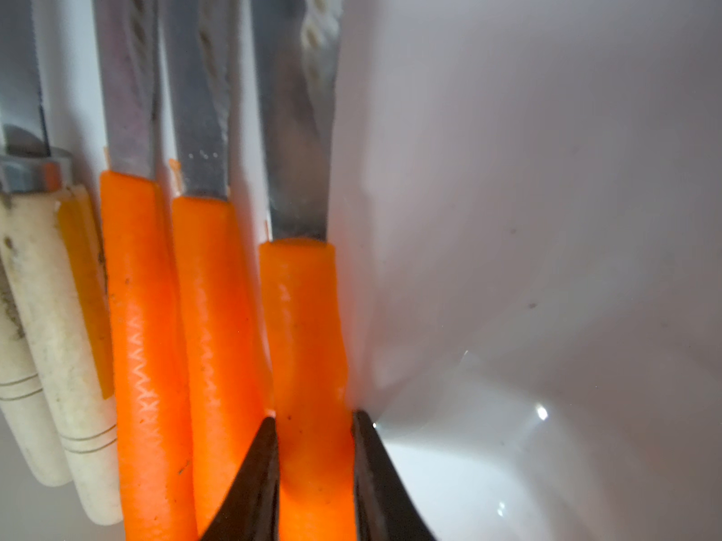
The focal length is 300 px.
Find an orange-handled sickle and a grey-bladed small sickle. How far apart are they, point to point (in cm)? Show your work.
Orange-handled sickle: pixel (296, 262), depth ≈ 7.1 cm
Grey-bladed small sickle: pixel (125, 17), depth ≈ 6.4 cm
Difference in the image plane ≈ 6.0 cm
Depth difference = 7.1 - 6.4 = 0.7 cm
Total distance = √(difference in the image plane² + depth difference²) = √(6.0² + 0.7²) = 6.0 cm
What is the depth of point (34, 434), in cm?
11.4
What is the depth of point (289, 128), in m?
0.065
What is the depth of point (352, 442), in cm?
8.5
